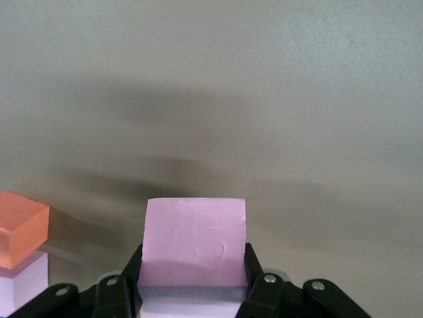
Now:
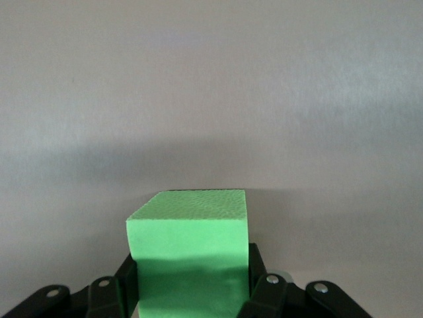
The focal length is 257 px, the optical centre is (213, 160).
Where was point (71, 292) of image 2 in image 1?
on the gripper
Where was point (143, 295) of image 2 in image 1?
moved
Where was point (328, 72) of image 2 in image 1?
out of view
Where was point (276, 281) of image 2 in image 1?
on the gripper
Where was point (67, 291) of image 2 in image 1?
on the gripper
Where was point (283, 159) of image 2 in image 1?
out of view
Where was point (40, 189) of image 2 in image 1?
out of view
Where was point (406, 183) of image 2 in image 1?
out of view
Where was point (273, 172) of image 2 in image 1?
out of view
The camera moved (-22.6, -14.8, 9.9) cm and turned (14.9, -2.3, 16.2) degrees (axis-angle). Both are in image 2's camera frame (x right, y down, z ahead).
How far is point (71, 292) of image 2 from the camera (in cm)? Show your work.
Same point in image 1: it moves with the camera, so can't triangulate
Depth by eye ≈ 20.1 cm
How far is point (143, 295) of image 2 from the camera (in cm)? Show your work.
Same point in image 1: it moved, so can't triangulate
Depth by eye ≈ 13.3 cm
